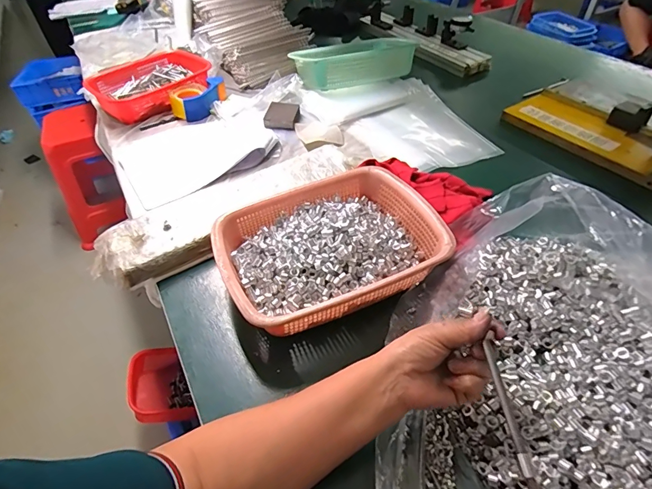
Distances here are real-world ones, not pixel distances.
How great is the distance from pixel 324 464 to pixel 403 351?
12.5 cm

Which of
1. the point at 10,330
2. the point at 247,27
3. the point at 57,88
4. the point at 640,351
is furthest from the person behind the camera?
the point at 57,88

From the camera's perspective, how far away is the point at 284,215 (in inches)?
23.74

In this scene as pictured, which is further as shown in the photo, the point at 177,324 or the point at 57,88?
the point at 57,88

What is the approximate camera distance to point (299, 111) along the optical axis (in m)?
0.899

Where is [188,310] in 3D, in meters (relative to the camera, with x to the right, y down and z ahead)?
(-0.190, 0.090, 0.539)

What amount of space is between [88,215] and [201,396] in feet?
4.432

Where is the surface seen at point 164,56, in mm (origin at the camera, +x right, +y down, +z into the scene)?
(-438, -508, 1022)

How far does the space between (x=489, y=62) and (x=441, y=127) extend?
1.047 feet

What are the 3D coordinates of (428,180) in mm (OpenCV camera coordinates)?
(168, -108, 676)

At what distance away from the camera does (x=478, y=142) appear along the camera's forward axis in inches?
31.38

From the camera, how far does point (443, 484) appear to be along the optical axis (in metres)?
0.401

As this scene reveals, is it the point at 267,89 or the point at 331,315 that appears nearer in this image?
the point at 331,315

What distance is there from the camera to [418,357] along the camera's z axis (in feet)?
1.274

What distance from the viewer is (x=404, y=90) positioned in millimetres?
927

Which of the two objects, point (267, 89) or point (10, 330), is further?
point (10, 330)

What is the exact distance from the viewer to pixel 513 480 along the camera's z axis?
15.63 inches

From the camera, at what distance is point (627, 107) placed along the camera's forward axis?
769 millimetres

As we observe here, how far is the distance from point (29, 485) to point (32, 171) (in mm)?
2192

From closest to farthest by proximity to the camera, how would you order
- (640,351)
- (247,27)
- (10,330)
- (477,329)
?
(477,329), (640,351), (247,27), (10,330)

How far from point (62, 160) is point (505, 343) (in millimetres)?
1501

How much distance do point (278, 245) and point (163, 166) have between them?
49.3 cm

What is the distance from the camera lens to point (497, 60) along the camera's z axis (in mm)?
1023
